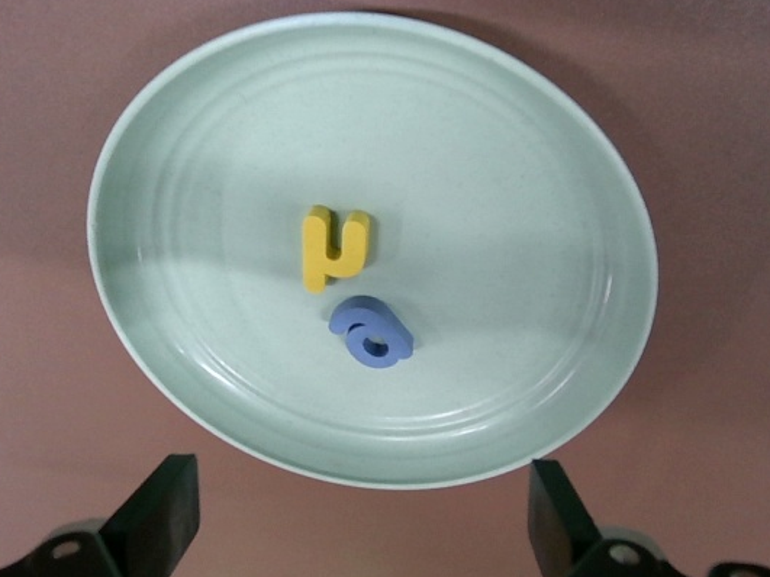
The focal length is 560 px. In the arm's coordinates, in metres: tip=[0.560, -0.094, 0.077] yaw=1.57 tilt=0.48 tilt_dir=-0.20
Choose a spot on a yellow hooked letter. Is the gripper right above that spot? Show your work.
Yellow hooked letter: at (316, 251)
Where the gripper would land: (392, 335)
Error right in the image ≈ -0.026 m
Error up in the image ≈ 0.039 m
Image right, in the arm's axes = (cos(yaw), sin(yaw)) = (cos(1.57), sin(1.57)) = (0.001, 1.000)
Image up, in the arm's axes = (-sin(yaw), cos(yaw)) = (-1.000, 0.001)
Move = error right × image right + error up × image up = -0.026 × (0.001, 1.000) + 0.039 × (-1.000, 0.001) = (-0.039, -0.026) m
New position = tip + move = (0.560, -0.094) + (-0.039, -0.026) = (0.521, -0.120) m
Distance to move = √((-0.039)² + (-0.026)²) = 0.047 m
Lined up (within 0.02 m)? 0.047 ≥ 0.02, so no
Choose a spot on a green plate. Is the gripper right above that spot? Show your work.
Green plate: at (512, 167)
Where the gripper would land: (392, 335)
Error right in the image ≈ 0.042 m
Error up in the image ≈ 0.071 m
Image right, in the arm's axes = (cos(yaw), sin(yaw)) = (cos(1.57), sin(1.57)) = (0.001, 1.000)
Image up, in the arm's axes = (-sin(yaw), cos(yaw)) = (-1.000, 0.001)
Move = error right × image right + error up × image up = 0.042 × (0.001, 1.000) + 0.071 × (-1.000, 0.001) = (-0.071, 0.042) m
New position = tip + move = (0.560, -0.094) + (-0.071, 0.042) = (0.489, -0.052) m
Distance to move = √((-0.071)² + 0.042²) = 0.082 m
Lined up (within 0.02 m)? 0.082 ≥ 0.02, so no
